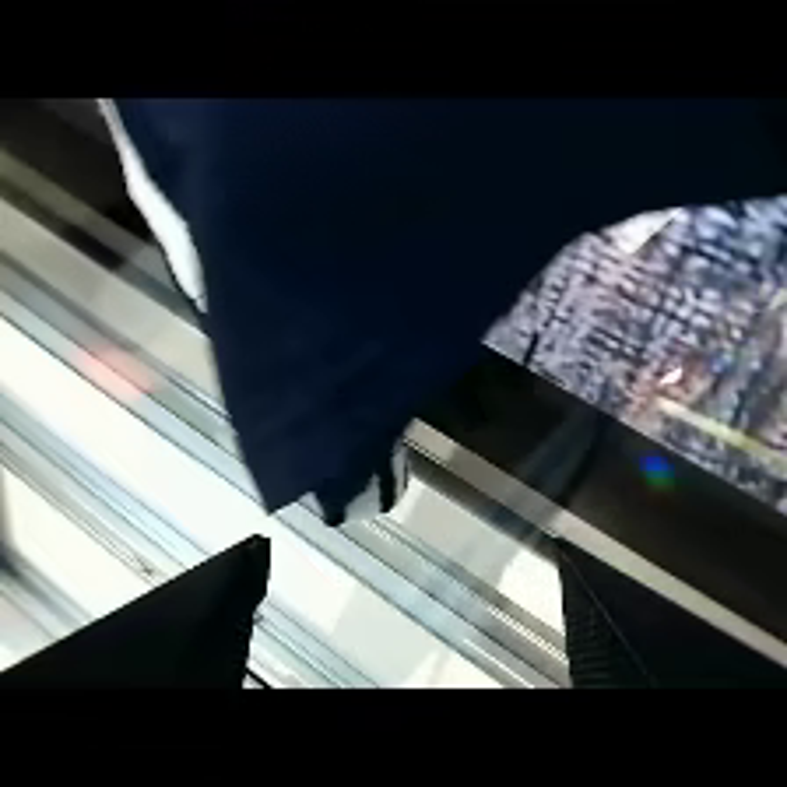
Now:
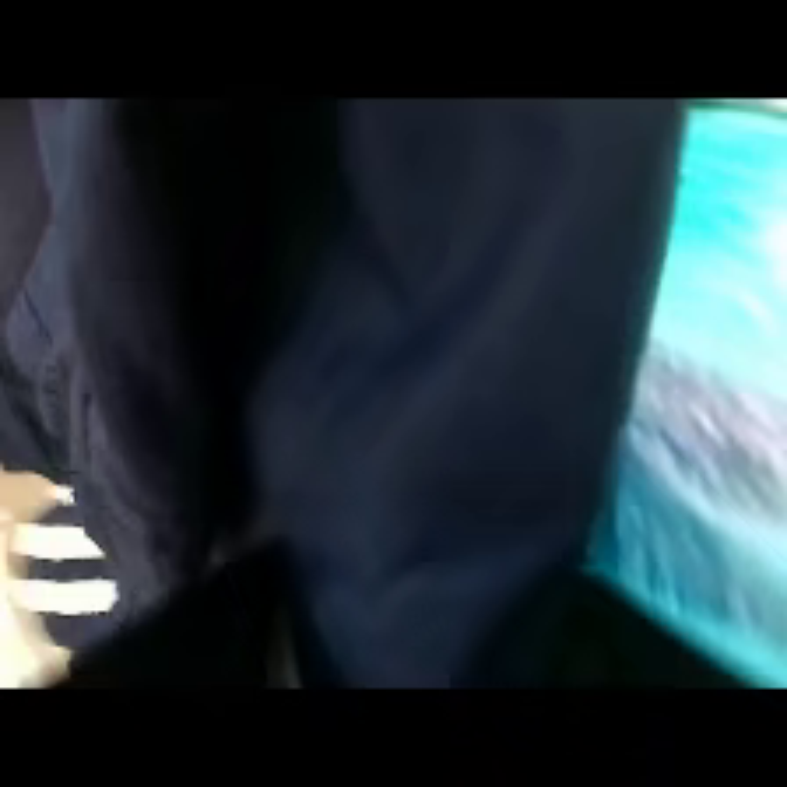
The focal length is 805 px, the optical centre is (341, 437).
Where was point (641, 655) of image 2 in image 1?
on the gripper
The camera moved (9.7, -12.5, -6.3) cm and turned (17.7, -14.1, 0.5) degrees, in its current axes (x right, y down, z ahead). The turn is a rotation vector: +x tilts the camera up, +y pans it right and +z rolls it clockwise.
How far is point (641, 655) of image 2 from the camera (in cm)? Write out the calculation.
In image 1: it moves with the camera, so can't triangulate
Depth ≈ 11.2 cm
